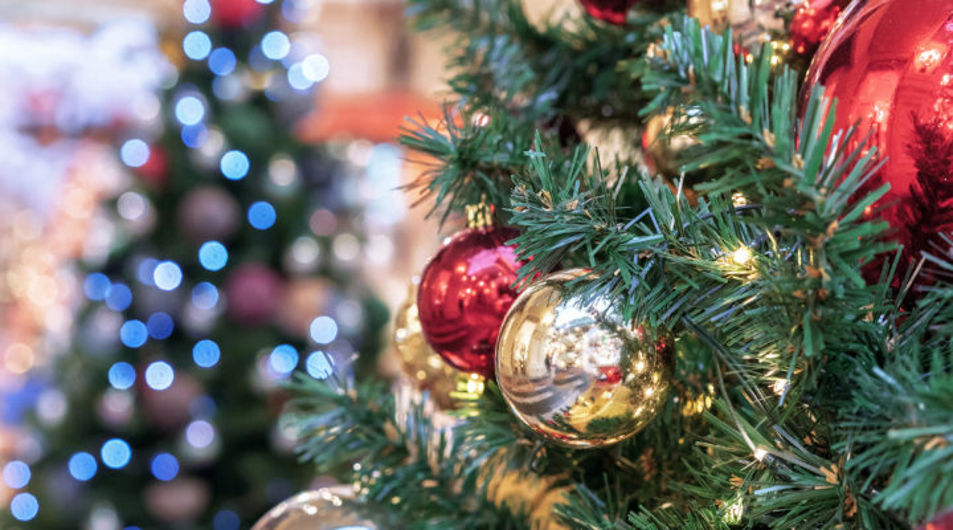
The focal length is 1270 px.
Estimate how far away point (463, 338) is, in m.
0.679
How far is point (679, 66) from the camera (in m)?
0.510
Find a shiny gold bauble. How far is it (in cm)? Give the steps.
Position in the image: (580, 366)
Edges: (506, 318), (655, 414)
Size in pixels = sqrt((655 - 506)^2 + (414 - 318)^2) = 177 px
True size ≈ 8.2 cm
Distance from the camera = focal length * true size / size in pixels = 1270 * 8.2 / 177 = 58.8 cm
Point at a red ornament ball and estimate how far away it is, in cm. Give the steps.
Position in the image: (469, 297)
Edges: (453, 366), (485, 228)
Size in pixels = sqrt((485 - 453)^2 + (366 - 228)^2) = 142 px
True size ≈ 7.6 cm
Distance from the camera = focal length * true size / size in pixels = 1270 * 7.6 / 142 = 68.0 cm
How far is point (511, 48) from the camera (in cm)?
85.6
